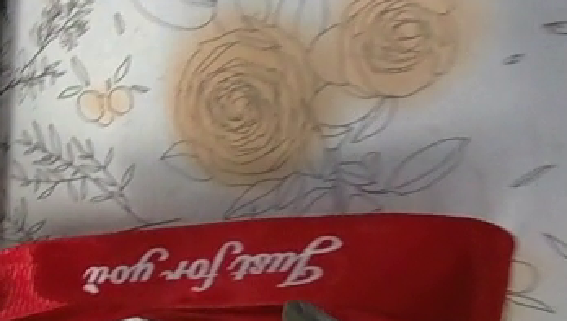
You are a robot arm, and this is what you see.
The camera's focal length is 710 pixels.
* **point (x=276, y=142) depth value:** 0.19 m.
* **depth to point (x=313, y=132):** 0.18 m.
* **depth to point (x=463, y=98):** 0.17 m.
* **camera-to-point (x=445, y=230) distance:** 0.17 m.
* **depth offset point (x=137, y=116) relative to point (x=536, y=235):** 0.03 m.
